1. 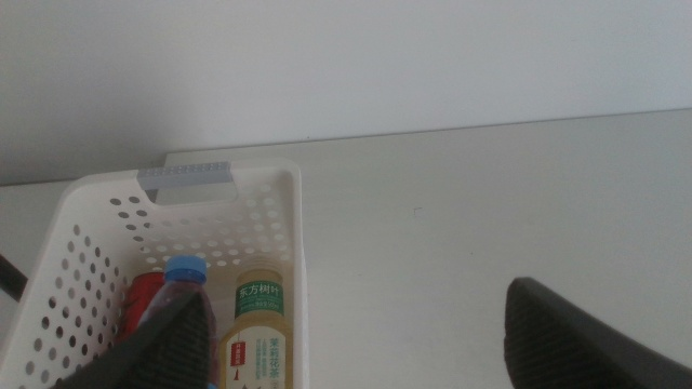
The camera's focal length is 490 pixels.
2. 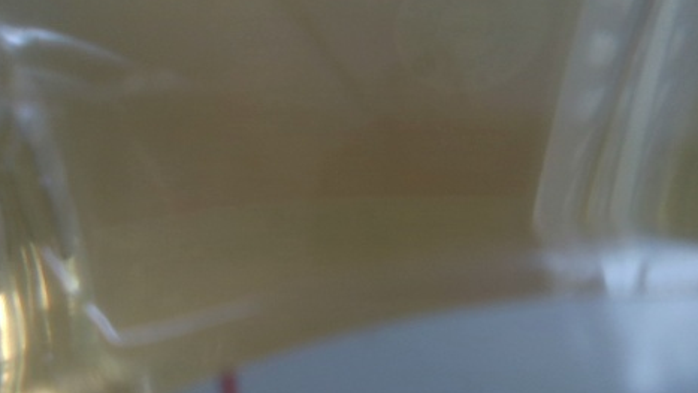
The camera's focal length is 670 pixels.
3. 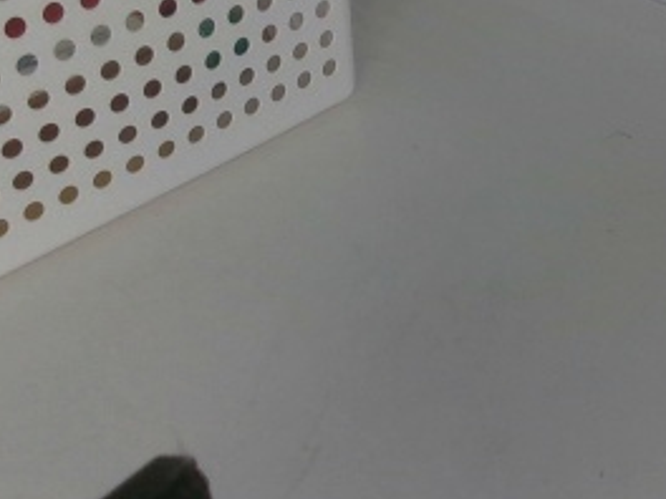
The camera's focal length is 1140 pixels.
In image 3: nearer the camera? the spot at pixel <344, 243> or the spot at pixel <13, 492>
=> the spot at pixel <13, 492>
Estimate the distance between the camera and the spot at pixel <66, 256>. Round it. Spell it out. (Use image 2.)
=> twenty-two centimetres
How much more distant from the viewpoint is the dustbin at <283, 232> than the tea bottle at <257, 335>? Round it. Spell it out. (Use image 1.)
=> six centimetres
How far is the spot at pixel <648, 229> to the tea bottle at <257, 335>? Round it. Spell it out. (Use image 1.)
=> thirty-eight centimetres
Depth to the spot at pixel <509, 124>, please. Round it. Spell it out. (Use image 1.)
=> fifty-nine centimetres
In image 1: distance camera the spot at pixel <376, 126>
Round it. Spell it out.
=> fifty-eight centimetres
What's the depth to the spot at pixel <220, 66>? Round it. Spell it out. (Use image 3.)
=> fifty-two centimetres
